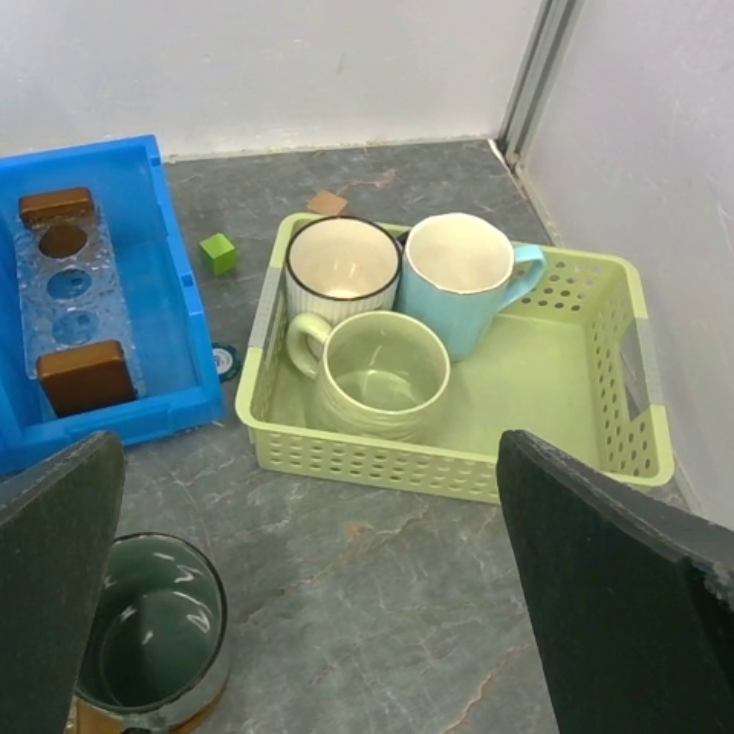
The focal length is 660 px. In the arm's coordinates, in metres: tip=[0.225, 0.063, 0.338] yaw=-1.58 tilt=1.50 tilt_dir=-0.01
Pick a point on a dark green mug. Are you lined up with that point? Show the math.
Dark green mug: at (155, 664)
Spot straight below the gripper: (293, 692)
Error right in the image ≈ -0.085 m
Error up in the image ≈ 0.009 m
Image right, in the arm's axes = (cos(yaw), sin(yaw)) = (cos(-1.58), sin(-1.58)) = (-0.009, -1.000)
Image up, in the arm's axes = (-sin(yaw), cos(yaw)) = (1.000, -0.009)
Move = error right × image right + error up × image up = -0.085 × (-0.009, -1.000) + 0.009 × (1.000, -0.009) = (0.010, 0.085) m
Target = tip + move = (0.225, 0.063) + (0.010, 0.085) = (0.235, 0.148) m
Length of the move = √(0.010² + 0.085²) = 0.086 m
Lined up (within 0.02 m)? 0.086 ≥ 0.02, so no
